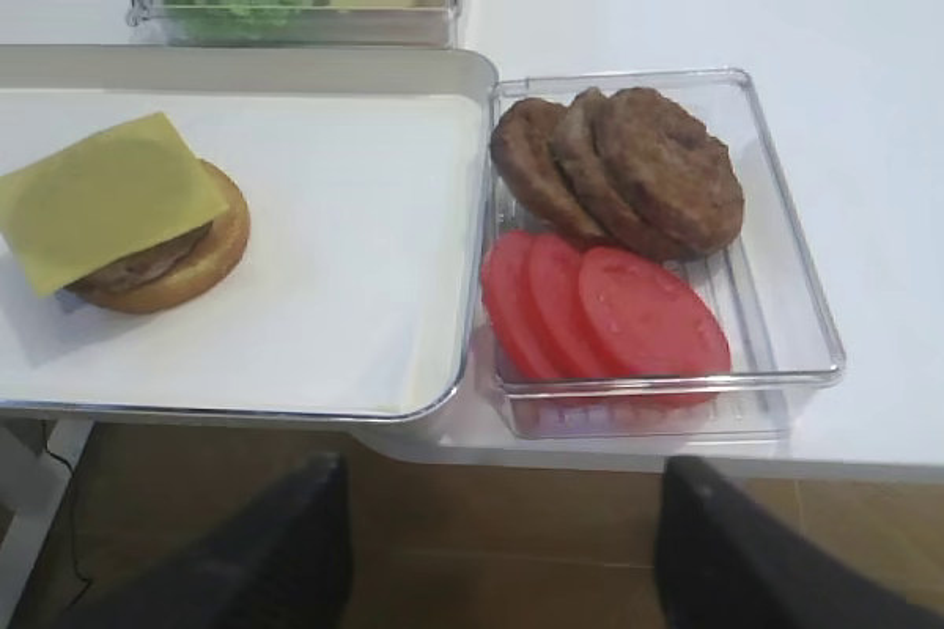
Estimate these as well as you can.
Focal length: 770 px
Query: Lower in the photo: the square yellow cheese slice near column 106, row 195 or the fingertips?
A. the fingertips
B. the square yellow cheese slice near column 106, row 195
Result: A
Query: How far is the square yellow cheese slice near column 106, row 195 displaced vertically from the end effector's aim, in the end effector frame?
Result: Up by 0.003 metres
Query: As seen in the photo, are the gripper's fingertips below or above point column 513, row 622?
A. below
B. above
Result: B
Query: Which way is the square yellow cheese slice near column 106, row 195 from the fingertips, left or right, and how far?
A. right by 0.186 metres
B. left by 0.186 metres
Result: B
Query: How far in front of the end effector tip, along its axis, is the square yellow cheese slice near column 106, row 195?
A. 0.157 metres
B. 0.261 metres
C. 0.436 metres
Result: B
